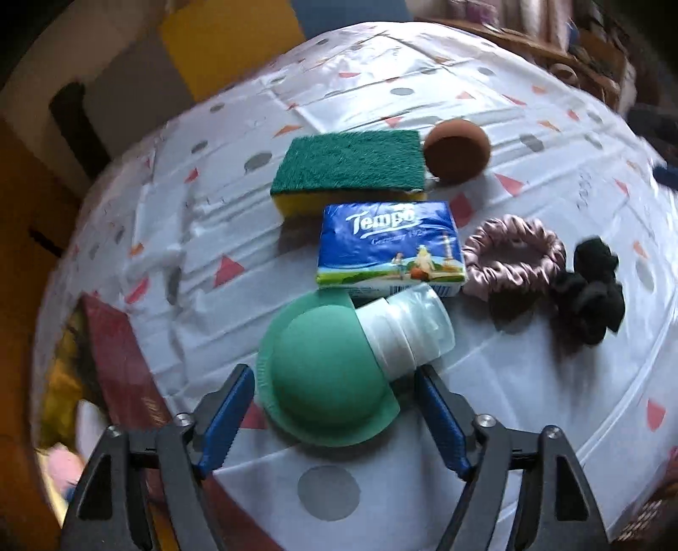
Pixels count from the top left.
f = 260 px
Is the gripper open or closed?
It is open.
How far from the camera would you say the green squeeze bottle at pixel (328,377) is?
Approximately 10.0 cm.
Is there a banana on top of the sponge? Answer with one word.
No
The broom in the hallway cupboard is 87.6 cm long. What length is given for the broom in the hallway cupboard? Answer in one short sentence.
The broom is 87.6 cm long.
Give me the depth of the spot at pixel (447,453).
Approximately 7.1 cm.
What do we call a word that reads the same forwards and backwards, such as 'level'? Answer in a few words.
A palindrome
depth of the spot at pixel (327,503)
Approximately 10.0 cm.
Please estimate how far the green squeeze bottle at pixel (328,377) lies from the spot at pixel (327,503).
Approximately 7.2 cm.
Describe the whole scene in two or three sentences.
A black and blue gripper reaches over a table covered with a shiny, pale cloth patterned with triangles and dots. On the table are a green squeeze bottle with a white and clear cap, a blue pack of Tempo tissues, a green and yellow sponge, a round brown object, and a pink and a black scrunchie. Some furniture is visible in the background.
